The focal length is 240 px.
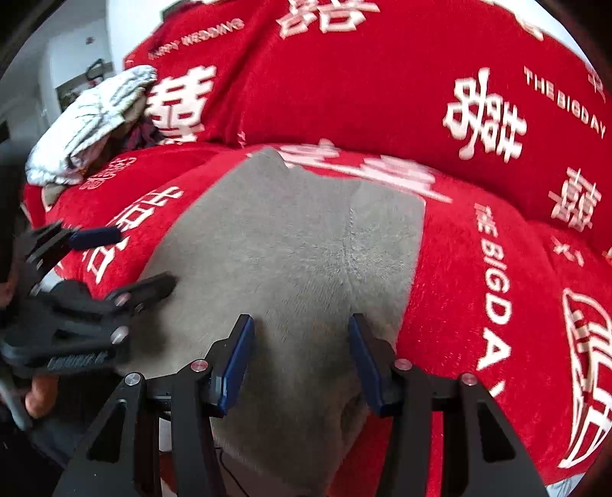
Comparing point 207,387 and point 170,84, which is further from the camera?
point 170,84

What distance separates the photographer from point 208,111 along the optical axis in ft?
1.786

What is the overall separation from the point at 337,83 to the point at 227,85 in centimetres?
32.3

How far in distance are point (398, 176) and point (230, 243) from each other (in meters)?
0.316

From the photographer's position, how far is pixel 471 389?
56mm

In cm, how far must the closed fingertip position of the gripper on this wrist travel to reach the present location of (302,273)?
3.5

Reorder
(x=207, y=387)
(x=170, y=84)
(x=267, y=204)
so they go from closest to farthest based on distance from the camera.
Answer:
(x=207, y=387)
(x=267, y=204)
(x=170, y=84)

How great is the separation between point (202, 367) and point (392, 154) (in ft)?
1.668

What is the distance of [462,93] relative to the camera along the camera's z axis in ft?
0.926

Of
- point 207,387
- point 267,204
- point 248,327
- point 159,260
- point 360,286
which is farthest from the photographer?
point 267,204

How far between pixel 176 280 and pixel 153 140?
746mm

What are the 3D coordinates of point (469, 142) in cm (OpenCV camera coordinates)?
(32.9, -23.1, 32.7)

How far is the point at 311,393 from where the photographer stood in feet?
0.345

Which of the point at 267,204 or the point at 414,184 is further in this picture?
the point at 414,184

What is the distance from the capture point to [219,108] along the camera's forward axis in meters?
0.537

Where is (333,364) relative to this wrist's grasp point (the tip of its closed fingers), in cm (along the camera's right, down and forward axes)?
(1.6, 1.7, -1.7)

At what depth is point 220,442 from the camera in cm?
9.1

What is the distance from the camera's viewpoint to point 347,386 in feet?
0.354

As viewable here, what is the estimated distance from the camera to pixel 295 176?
0.813 feet

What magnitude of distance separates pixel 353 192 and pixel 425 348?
15.2 cm

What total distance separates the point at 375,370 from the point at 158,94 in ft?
3.252

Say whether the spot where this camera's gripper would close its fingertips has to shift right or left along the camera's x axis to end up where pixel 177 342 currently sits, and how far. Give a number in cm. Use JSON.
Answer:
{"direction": "left", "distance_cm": 7.6}

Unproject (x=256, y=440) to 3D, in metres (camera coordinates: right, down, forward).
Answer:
(-0.022, 0.091, 0.092)

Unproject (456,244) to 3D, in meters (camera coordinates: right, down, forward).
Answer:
(0.175, -0.019, 0.220)

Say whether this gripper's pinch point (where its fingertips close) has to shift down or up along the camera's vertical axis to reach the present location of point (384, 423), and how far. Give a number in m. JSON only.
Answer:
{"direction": "down", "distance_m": 0.068}

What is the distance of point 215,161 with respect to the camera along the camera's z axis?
46.3 cm
